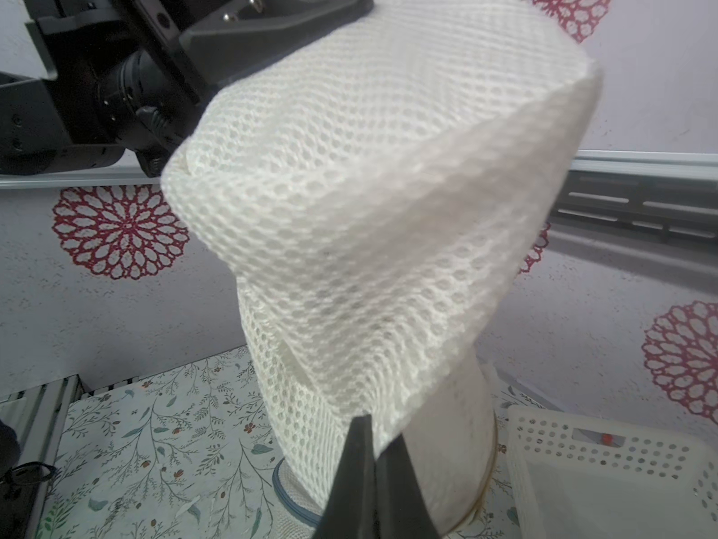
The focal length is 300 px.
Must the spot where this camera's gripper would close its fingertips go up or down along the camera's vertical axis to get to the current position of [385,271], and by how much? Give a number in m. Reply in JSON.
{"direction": "up", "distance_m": 0.049}

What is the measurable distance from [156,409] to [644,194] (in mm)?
829

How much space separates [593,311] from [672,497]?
0.251m

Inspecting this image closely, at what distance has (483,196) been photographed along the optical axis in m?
0.064

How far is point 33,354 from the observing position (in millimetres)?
601

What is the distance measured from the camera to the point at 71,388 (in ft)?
2.013

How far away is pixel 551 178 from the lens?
0.212 feet

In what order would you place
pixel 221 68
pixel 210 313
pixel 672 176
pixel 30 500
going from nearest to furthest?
1. pixel 221 68
2. pixel 672 176
3. pixel 30 500
4. pixel 210 313

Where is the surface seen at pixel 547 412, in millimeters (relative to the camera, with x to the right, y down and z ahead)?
(279, 196, 434)

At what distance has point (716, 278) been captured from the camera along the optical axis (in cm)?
38.4

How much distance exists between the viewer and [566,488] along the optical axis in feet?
1.355

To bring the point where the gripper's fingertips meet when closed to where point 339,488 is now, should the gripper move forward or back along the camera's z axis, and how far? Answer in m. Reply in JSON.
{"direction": "back", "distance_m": 0.029}

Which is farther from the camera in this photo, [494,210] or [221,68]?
[221,68]

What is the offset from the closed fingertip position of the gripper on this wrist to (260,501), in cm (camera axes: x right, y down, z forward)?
(-13.7, 24.2, 32.0)

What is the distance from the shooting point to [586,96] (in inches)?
2.39

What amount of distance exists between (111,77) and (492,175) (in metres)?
0.259

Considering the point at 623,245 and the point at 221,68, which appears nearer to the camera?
the point at 221,68

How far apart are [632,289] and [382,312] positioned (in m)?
0.579

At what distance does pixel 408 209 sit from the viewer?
0.065 m

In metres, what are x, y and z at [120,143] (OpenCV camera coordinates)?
(-0.177, -0.087, 0.231)

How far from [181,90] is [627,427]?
24.02 inches

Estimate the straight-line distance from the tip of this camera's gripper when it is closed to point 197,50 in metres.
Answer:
0.173

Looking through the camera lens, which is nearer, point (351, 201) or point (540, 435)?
point (351, 201)

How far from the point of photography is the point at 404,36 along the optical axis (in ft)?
0.296

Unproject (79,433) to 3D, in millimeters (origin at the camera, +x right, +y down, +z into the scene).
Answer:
(-456, 250, 520)

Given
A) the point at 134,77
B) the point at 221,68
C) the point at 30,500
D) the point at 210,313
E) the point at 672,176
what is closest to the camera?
the point at 221,68

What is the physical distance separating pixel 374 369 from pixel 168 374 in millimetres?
709
